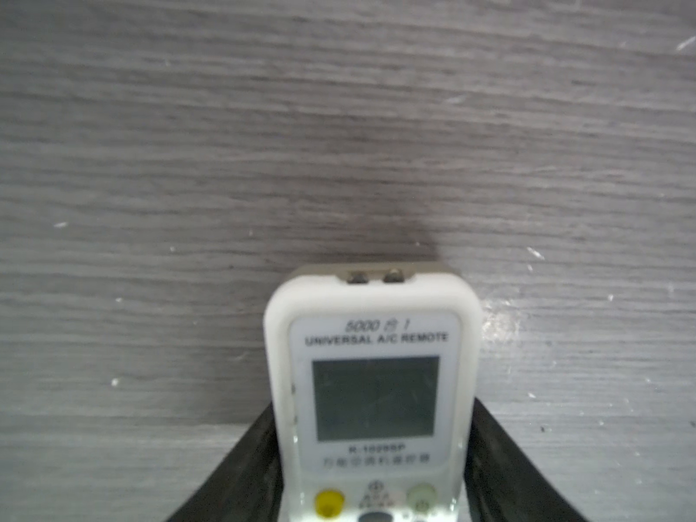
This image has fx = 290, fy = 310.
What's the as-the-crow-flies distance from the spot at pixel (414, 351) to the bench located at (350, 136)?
Looks like 5.0 cm.
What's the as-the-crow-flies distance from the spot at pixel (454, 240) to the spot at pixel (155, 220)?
Looks like 8.0 cm.
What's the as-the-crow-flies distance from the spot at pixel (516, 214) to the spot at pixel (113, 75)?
Looks like 10.3 cm.
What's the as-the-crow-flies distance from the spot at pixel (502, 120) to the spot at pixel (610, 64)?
Looks like 2.8 cm.
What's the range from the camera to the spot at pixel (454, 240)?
I'd say 8.0 cm.
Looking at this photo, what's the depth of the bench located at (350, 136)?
Looks like 7.1 cm.
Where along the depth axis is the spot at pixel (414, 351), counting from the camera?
It's about 6.4 cm away.
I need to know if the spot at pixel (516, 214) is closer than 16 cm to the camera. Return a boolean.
true
